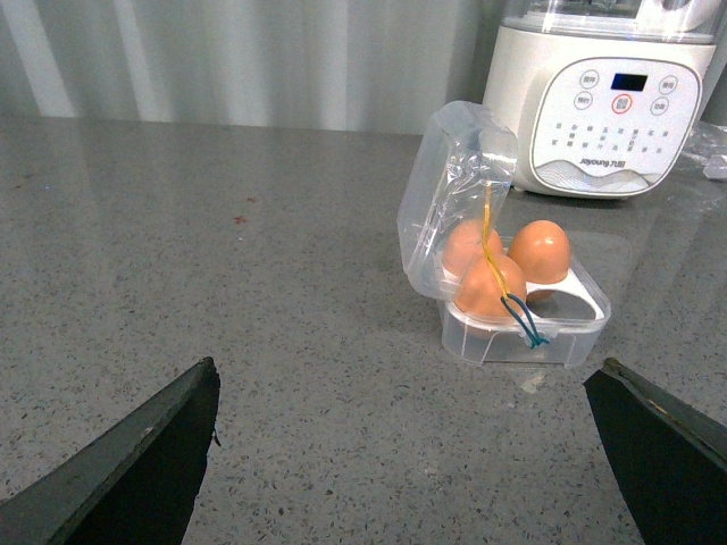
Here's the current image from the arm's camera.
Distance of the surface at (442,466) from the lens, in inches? approx. 8.5 in
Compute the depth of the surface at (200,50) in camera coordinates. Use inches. approx. 26.6 in
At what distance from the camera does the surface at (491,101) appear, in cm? approx. 52.2 cm
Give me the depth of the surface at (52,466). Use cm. approx. 20.8 cm
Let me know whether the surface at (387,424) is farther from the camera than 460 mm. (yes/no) no
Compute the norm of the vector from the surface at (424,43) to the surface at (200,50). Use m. approx. 0.334 m
